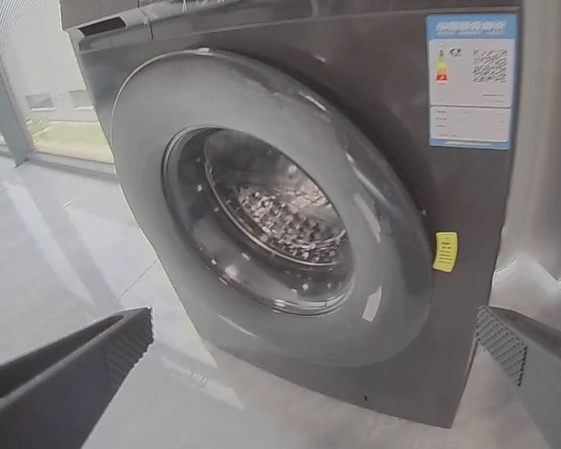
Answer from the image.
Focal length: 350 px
further back: the blue-and-white label at pixel <473, 79> or the point at <471, 307> ... The point at <471, 307>.
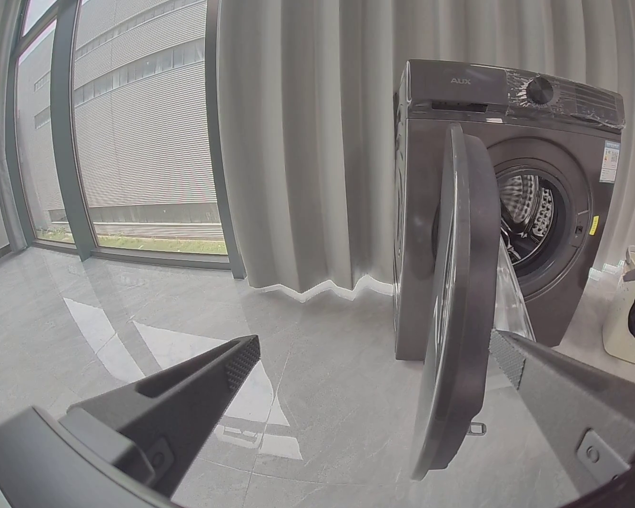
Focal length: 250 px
further back: the point at <281, 124> or the point at <332, 438> ... The point at <281, 124>.
